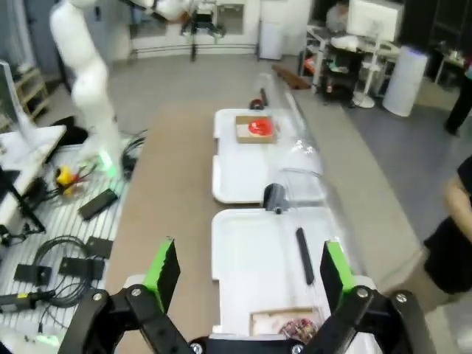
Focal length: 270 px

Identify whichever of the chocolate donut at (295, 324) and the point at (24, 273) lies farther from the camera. the point at (24, 273)
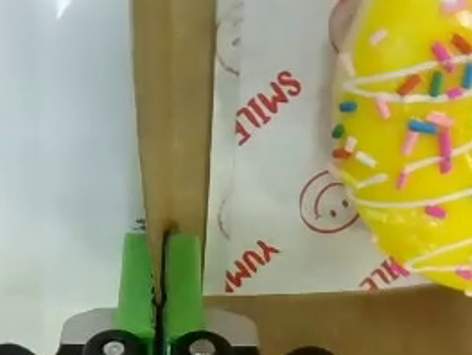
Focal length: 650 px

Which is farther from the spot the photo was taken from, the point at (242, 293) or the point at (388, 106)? the point at (242, 293)
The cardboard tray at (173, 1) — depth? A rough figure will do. 0.14 metres
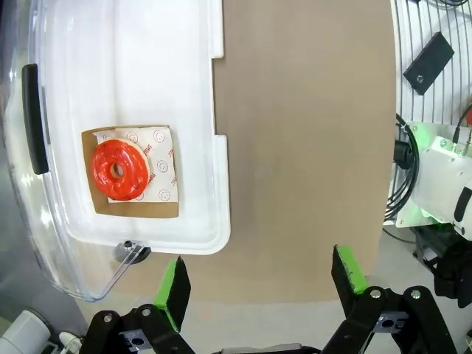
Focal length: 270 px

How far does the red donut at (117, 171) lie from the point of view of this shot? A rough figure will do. 0.36 metres
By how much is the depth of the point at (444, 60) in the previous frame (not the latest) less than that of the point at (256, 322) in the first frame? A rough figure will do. 0.34 metres
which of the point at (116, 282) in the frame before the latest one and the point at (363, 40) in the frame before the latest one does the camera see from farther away the point at (116, 282) in the frame before the latest one
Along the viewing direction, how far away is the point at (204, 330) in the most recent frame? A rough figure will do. 1.36 metres
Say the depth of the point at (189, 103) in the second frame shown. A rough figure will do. 0.15 metres
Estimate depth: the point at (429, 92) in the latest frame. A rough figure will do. 0.44 metres
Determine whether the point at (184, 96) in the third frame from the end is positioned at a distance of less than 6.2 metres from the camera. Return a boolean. true
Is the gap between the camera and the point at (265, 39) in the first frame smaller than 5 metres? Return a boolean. true
